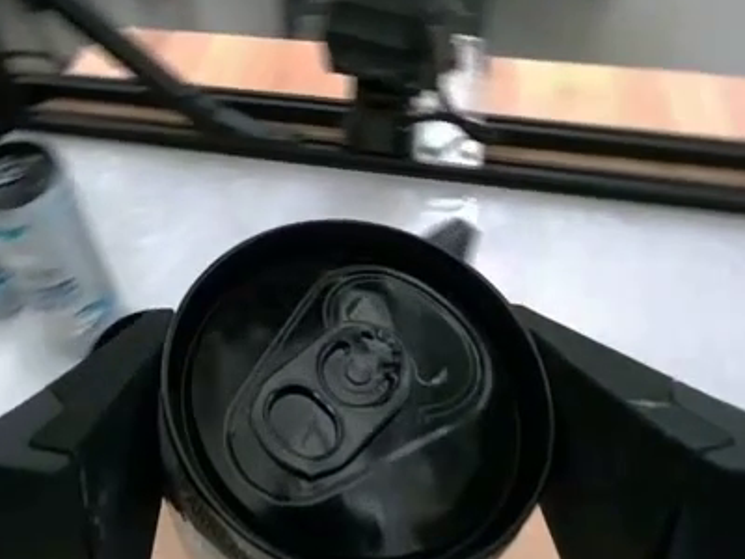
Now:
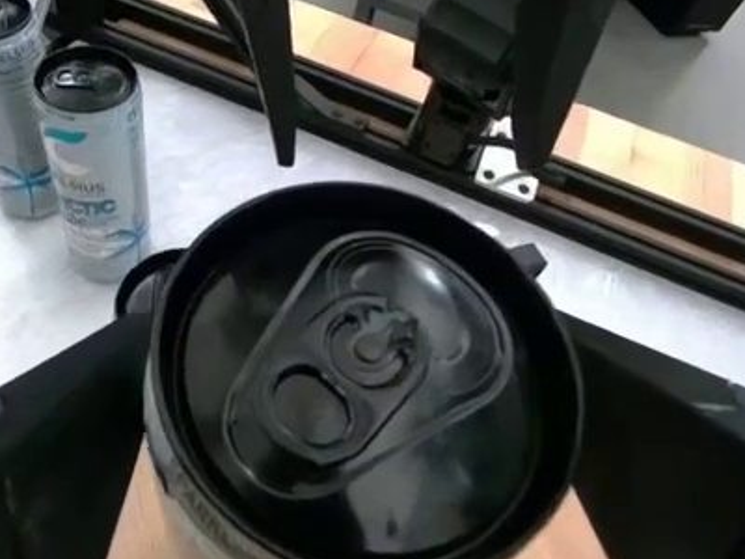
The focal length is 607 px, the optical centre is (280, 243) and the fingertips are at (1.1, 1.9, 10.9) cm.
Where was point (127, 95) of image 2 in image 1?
[52, 179]
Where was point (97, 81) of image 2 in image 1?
[26, 171]
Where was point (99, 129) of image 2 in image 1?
[38, 217]
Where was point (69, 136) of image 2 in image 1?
[12, 232]
